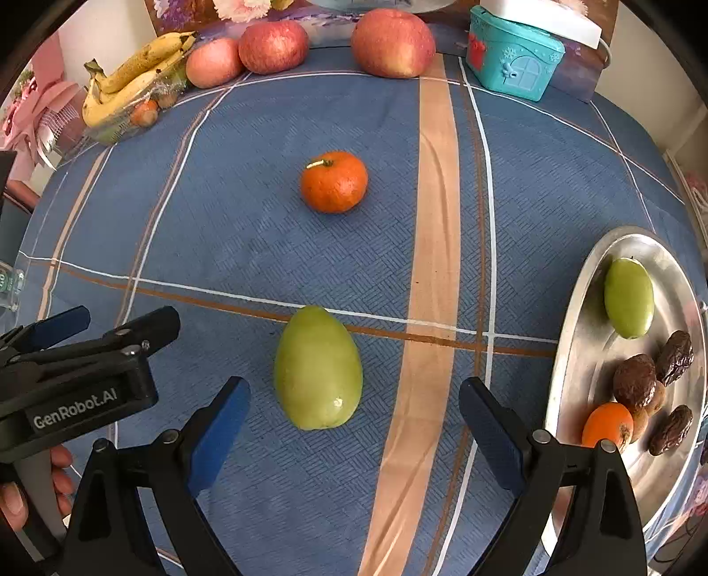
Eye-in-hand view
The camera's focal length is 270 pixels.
| distance from camera to the spot at (577, 367) | 11.7 cm |
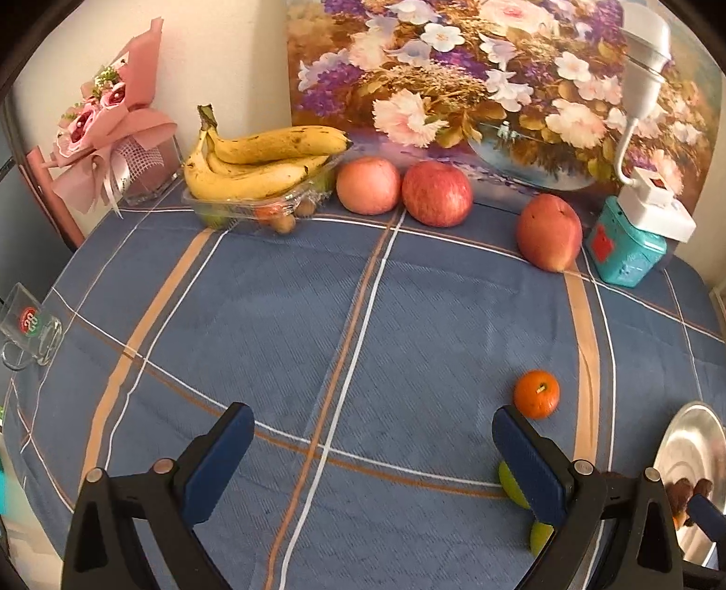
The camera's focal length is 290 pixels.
| distance from camera to the spot at (251, 521) | 14.5 cm |
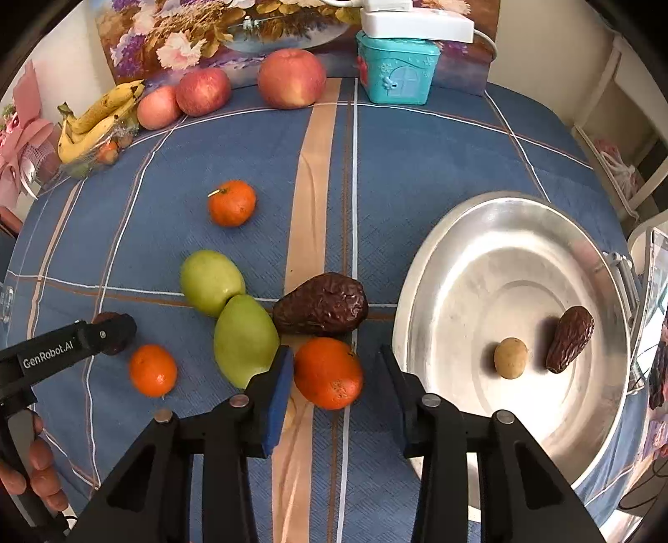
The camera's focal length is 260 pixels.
| distance from camera to the spot at (232, 327) | 13.1 cm |
